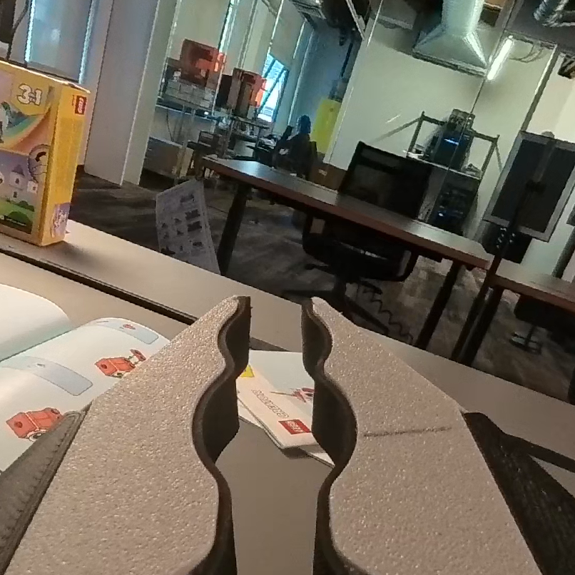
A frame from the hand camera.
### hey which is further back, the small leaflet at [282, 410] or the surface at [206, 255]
The surface at [206, 255]

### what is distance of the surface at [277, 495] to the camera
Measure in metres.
0.272 metres

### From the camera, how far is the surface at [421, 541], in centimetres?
7.0 centimetres

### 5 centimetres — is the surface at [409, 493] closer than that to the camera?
No

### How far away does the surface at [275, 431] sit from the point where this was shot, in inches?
12.7 inches

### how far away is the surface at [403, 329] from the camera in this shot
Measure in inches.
134.2 inches

